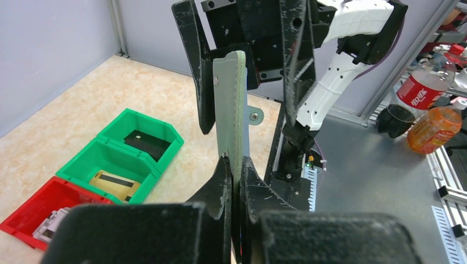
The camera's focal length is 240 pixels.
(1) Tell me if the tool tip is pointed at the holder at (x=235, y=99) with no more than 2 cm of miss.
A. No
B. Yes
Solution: A
